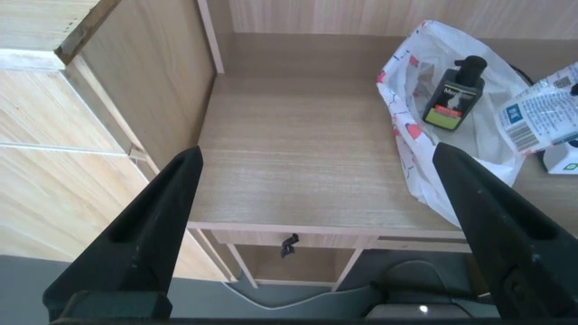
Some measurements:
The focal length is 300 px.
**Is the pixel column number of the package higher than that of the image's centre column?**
yes

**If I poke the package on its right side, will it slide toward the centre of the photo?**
yes

